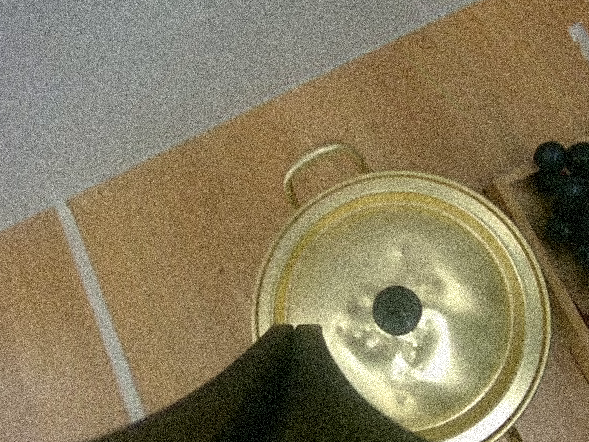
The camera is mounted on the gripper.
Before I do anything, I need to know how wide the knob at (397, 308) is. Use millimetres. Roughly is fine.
about 26 millimeters
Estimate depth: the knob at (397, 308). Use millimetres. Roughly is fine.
about 215 millimeters
